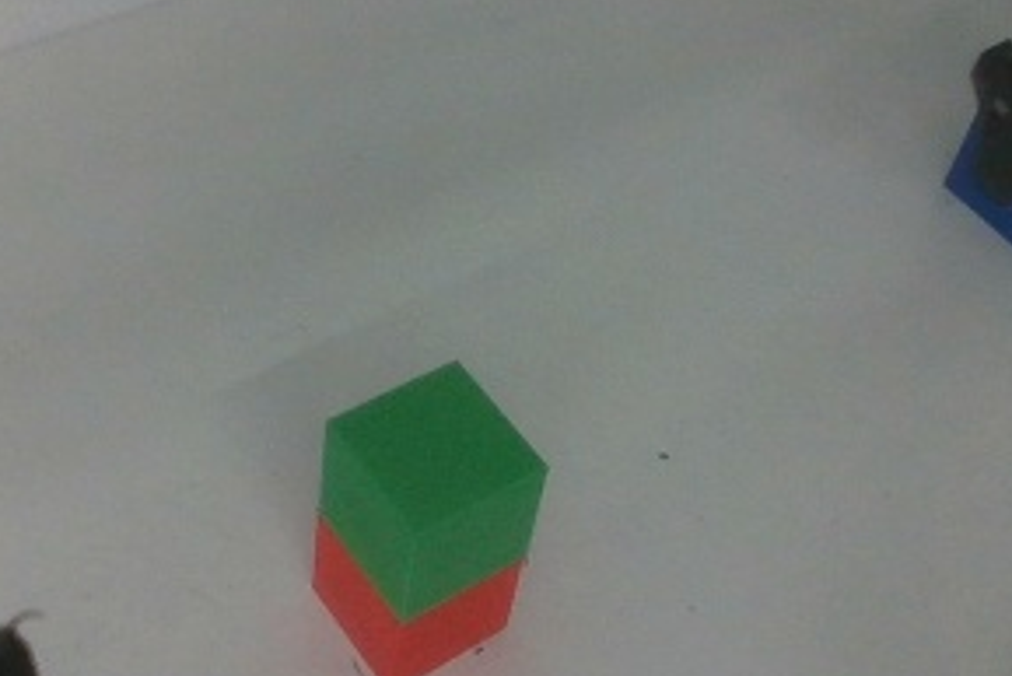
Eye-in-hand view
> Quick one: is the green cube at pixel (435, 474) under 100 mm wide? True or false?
True
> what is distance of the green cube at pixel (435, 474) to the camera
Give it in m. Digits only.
0.473
